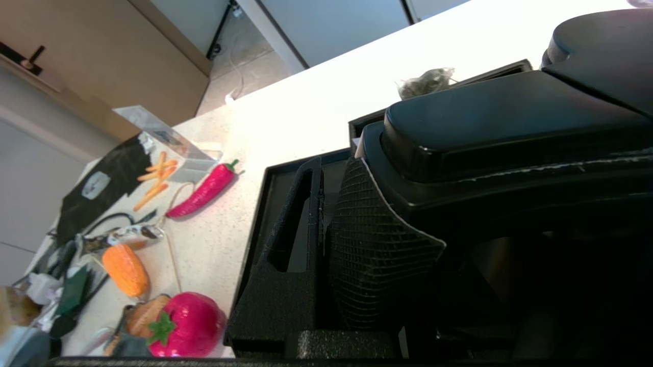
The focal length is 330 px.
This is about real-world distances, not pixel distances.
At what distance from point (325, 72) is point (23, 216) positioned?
179.8cm

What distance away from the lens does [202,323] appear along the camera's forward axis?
0.370 metres

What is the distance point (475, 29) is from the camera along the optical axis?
1.394 ft

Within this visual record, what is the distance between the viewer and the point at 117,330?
450 millimetres

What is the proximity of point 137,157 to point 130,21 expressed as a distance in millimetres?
2286

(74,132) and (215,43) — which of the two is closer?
(74,132)

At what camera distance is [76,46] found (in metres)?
2.082

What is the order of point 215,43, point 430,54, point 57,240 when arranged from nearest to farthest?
point 430,54 < point 57,240 < point 215,43

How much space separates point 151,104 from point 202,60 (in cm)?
82.9

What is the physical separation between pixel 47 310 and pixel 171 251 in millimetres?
300

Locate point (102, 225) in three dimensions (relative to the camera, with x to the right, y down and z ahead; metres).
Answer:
(-0.488, 0.080, 0.710)

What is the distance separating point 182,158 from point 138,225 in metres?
0.169

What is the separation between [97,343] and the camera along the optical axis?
0.498 m

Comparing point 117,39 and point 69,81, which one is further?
point 117,39

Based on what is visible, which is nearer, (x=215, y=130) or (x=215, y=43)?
(x=215, y=130)

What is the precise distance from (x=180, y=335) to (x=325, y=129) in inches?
12.69

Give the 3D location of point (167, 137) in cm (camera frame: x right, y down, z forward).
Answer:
(-28.2, -8.8, 57.7)

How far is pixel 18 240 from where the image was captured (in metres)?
1.531

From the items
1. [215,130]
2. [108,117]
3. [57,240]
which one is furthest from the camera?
[108,117]

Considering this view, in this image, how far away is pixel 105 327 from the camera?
52.3cm

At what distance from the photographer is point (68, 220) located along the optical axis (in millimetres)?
802

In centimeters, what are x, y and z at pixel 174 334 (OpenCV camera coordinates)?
(-16.7, 16.0, 35.9)

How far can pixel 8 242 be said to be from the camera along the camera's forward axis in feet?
4.920
